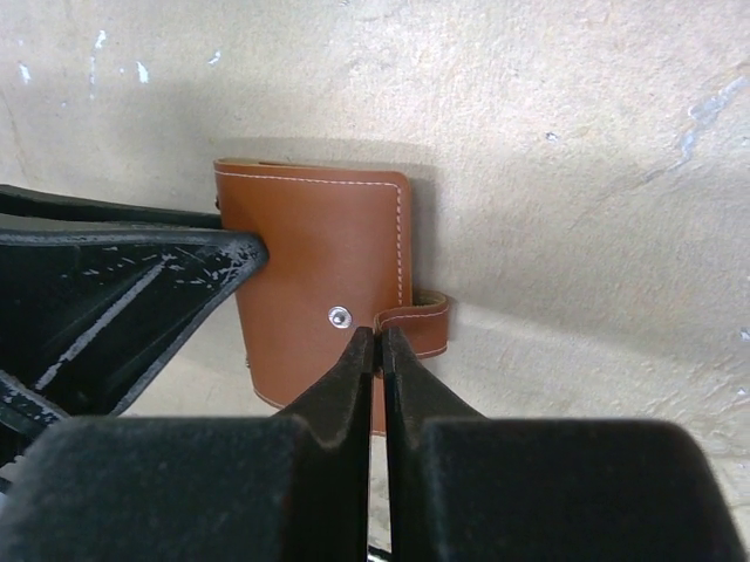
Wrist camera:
Which side would I find the wallet on relative to my fingers, left or right?
left
Project the fingertip-to-wallet vector onto the approach axis: how long is it? Use cm. Number only.
2.9
